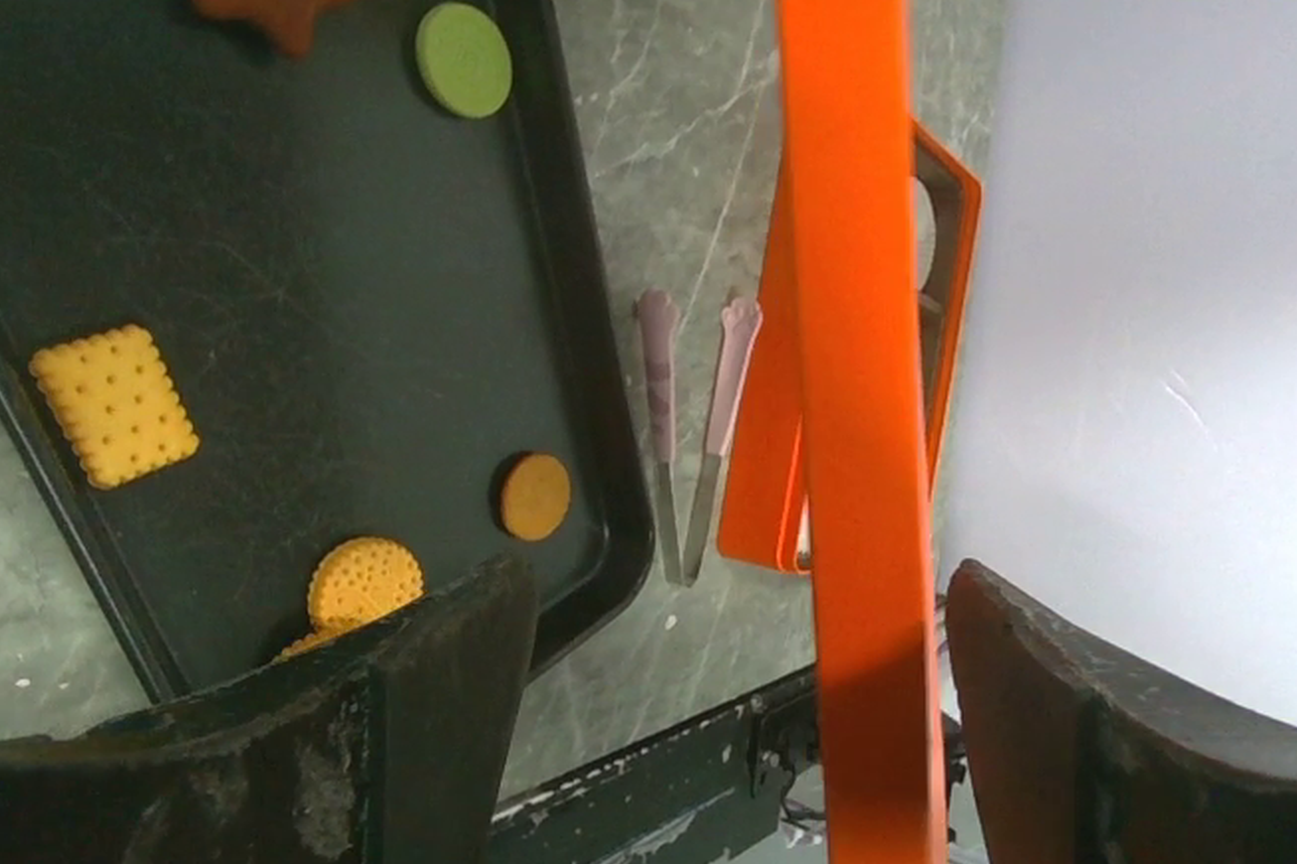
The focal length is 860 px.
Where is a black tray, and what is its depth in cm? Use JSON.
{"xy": [233, 195], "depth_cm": 30.2}
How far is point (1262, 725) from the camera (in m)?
0.078
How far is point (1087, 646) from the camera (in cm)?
10.0
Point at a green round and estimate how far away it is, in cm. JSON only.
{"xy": [461, 44], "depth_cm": 35.6}
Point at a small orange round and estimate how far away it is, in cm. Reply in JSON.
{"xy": [537, 483], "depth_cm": 42.7}
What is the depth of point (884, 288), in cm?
11.3
